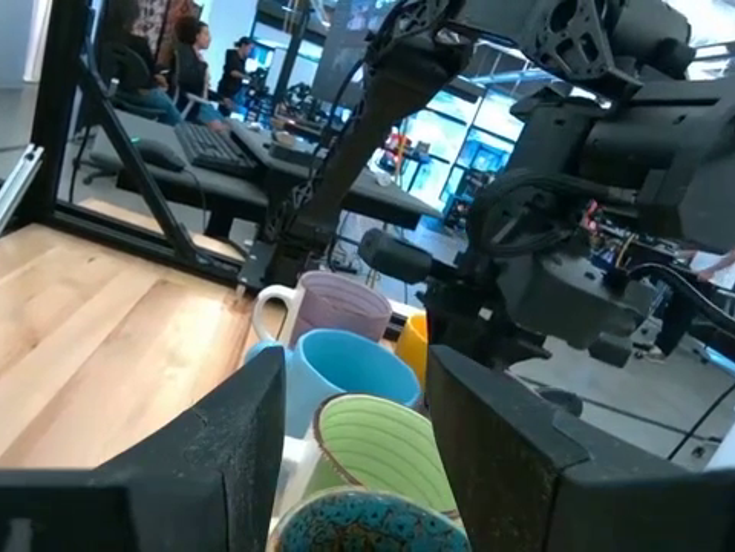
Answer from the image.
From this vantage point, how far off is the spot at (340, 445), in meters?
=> The depth is 0.274 meters.
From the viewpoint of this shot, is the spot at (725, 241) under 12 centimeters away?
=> no
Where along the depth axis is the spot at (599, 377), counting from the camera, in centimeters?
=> About 351.6 centimeters from the camera.
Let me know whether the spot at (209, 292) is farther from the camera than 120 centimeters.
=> no
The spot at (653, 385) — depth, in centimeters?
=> The spot at (653, 385) sits about 380.5 centimeters away.
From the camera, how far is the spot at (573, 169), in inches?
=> It's about 11.9 inches away.
